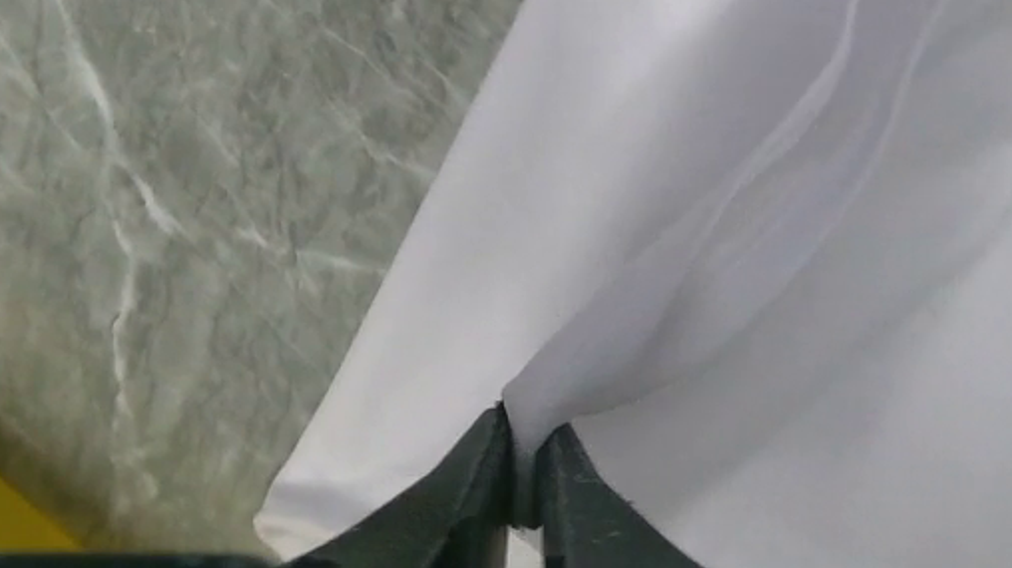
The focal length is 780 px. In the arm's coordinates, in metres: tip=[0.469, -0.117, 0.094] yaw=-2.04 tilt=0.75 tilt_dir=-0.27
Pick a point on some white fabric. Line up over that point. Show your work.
White fabric: pixel (809, 208)
Going straight down, the gripper lands at: (532, 422)
Gap right in the picture ≈ 0.058 m
Gap up in the picture ≈ 0.044 m
Picture right, in the arm's axes = (cos(yaw), sin(yaw)) = (cos(-2.04), sin(-2.04)) = (-0.452, -0.892)
Picture up, in the arm's axes = (-sin(yaw), cos(yaw)) = (0.892, -0.452)
Move = gap right * picture right + gap up * picture up = 0.058 * (-0.452, -0.892) + 0.044 * (0.892, -0.452) = (0.013, -0.072) m
Goal = tip + move = (0.469, -0.117) + (0.013, -0.072) = (0.482, -0.189) m
Length of the move = sqrt(0.013^2 + (-0.072)^2) = 0.073 m
Lined up before the move (within 0.02 m)? 0.073 >= 0.02, so no
